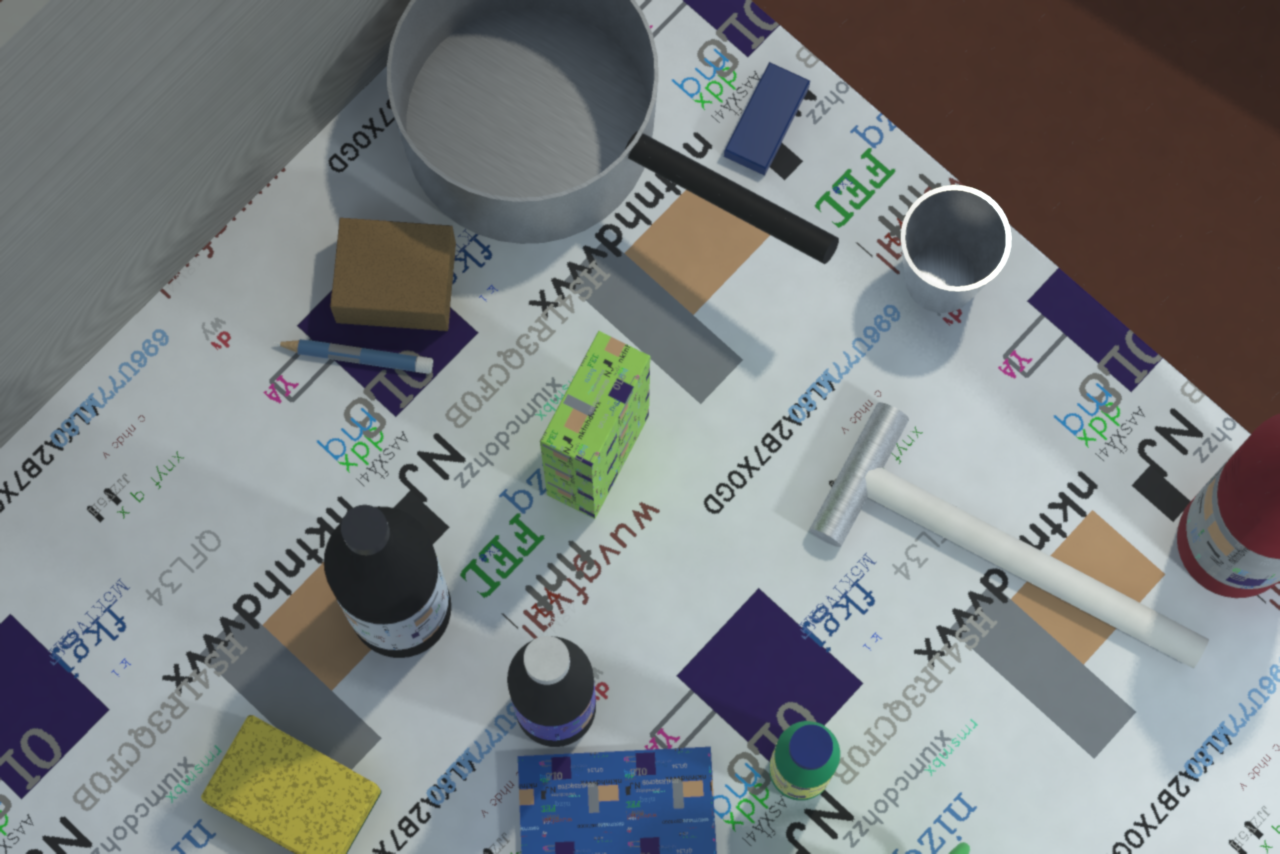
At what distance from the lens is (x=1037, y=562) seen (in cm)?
215.4

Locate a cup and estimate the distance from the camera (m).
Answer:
(952, 246), 2.232 m

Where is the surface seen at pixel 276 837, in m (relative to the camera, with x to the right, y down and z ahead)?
(-0.261, 0.295, 2.098)

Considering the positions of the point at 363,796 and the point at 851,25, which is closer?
the point at 363,796

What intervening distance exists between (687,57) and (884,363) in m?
0.287

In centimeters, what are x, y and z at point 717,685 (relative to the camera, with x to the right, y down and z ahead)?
(5.7, 19.1, 215.8)

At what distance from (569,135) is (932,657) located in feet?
1.599

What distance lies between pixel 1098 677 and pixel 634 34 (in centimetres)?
59.3

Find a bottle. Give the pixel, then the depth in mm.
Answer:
(804, 760), 2008 mm

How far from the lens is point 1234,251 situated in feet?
10.451

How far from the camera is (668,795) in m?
2.129

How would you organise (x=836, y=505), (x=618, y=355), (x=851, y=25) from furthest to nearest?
(x=851, y=25)
(x=836, y=505)
(x=618, y=355)

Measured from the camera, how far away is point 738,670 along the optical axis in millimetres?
2160

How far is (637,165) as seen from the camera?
7.220 feet

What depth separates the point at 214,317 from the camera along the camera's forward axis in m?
2.222

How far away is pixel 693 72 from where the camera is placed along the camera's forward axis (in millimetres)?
2268

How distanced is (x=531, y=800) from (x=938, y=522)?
1.190 feet

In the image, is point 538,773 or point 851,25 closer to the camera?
point 538,773

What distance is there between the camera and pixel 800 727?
201.3 cm
